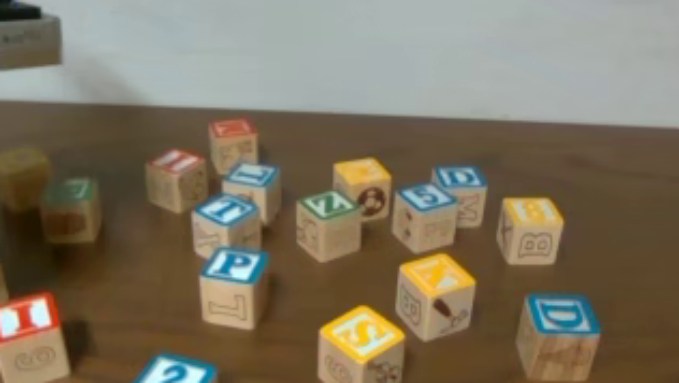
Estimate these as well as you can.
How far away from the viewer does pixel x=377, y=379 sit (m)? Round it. Pixel x=377, y=379 sits about 0.31 meters away.
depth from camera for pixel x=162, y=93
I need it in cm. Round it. Somewhere near 61 centimeters.
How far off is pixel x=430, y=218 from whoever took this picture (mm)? Pixel x=430, y=218 sits about 417 millimeters away.
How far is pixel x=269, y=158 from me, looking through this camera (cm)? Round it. The depth is 53 centimeters.
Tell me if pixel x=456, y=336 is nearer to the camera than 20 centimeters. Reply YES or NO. NO.
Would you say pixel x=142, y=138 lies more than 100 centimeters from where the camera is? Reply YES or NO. NO.
